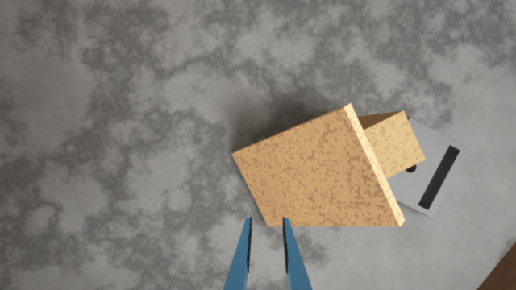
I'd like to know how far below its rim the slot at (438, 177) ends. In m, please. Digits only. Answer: 0.015
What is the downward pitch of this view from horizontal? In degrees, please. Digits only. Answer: 86
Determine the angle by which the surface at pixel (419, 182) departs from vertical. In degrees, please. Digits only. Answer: 90
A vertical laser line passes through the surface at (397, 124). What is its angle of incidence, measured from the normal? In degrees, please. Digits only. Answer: 0
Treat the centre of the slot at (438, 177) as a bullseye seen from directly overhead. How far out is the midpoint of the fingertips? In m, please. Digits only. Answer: 0.238
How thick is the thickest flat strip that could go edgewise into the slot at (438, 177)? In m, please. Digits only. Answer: 0.016
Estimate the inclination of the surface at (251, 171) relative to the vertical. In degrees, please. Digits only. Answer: 38
